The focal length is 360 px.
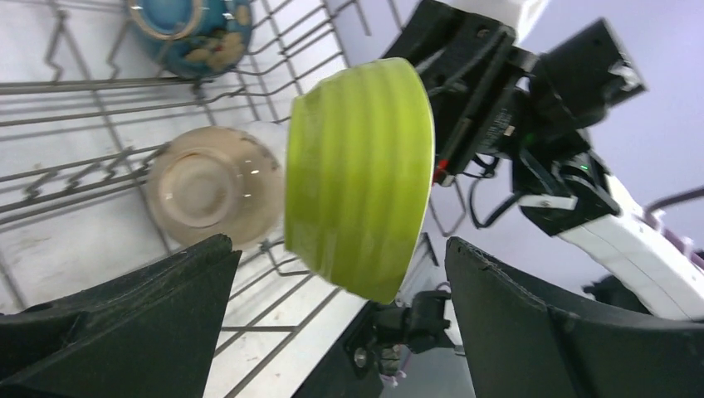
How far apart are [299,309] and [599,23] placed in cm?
44.7

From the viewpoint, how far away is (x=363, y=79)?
0.145 meters

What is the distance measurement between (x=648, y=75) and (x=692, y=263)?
0.382 m

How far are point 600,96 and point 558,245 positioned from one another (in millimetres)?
583

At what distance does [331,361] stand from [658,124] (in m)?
0.648

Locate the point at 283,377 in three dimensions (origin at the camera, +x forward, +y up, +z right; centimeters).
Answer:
(45.8, -22.4, -8.5)

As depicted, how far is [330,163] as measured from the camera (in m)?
0.132

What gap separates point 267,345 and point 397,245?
37.2cm

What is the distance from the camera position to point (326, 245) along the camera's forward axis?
0.476ft

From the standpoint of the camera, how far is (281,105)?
1.741ft

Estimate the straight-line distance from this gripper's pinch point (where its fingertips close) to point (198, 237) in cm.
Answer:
16.5

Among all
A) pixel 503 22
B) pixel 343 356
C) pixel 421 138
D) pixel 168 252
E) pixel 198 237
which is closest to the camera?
pixel 421 138

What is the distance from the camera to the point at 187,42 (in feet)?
1.046

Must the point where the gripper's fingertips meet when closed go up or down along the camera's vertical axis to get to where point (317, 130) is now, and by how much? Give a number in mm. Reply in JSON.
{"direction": "up", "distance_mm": 44}

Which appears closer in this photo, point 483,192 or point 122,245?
point 122,245

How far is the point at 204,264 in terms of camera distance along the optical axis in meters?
0.119

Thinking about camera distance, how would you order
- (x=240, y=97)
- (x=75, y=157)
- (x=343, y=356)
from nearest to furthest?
1. (x=75, y=157)
2. (x=240, y=97)
3. (x=343, y=356)

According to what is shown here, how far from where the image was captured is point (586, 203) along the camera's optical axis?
28.5 cm

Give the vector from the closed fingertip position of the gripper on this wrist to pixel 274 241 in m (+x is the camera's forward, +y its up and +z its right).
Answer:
(0.332, -0.034, -0.096)

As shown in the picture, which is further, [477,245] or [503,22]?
[477,245]

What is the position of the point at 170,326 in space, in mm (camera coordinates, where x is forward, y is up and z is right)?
(98, -34, -49)

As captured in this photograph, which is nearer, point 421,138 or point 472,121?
point 421,138

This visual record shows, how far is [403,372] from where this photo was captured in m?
0.670

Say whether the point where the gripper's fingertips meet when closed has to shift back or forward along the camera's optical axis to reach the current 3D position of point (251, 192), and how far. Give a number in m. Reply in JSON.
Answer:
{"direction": "forward", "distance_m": 0.129}

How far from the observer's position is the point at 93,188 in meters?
0.327

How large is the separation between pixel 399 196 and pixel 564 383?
76 millimetres

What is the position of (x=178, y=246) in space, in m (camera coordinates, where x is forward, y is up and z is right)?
(0.379, -0.046, -0.181)
